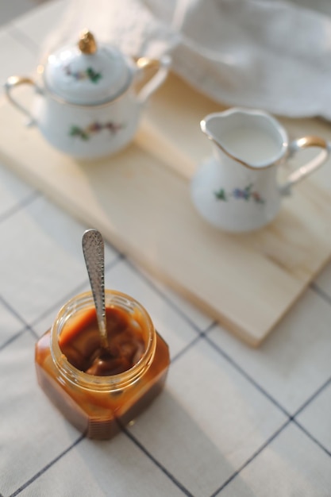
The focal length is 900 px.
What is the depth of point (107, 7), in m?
0.85
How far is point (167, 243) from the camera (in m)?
0.76
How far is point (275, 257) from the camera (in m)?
0.76
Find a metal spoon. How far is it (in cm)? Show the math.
Pixel: (96, 277)
Edges: (91, 229), (105, 348)
Span in the image = √((105 - 91)² + (348 - 229)²) = 120 px
Real span ≈ 7.8 cm
Depth = focal length × real span / span in the image = 900 × 7.8 / 120 = 58.5 cm
